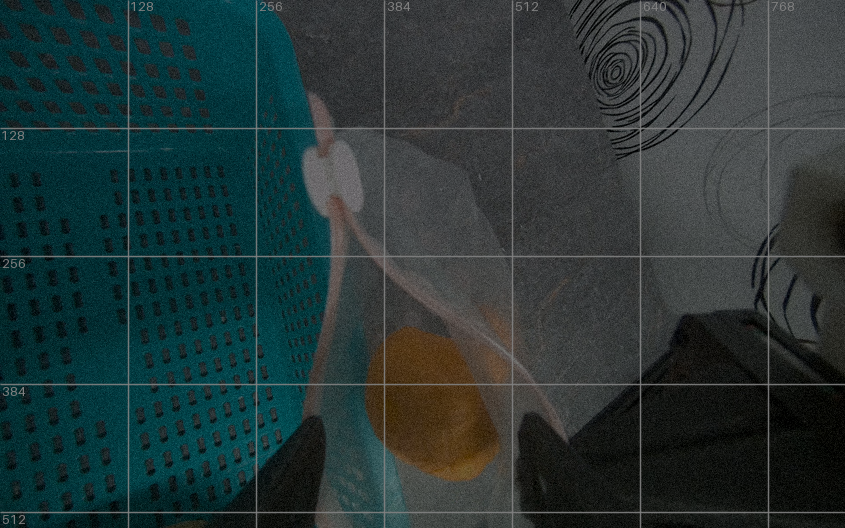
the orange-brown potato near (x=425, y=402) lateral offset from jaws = 0.2cm to the right
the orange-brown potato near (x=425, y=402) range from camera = 12.5cm
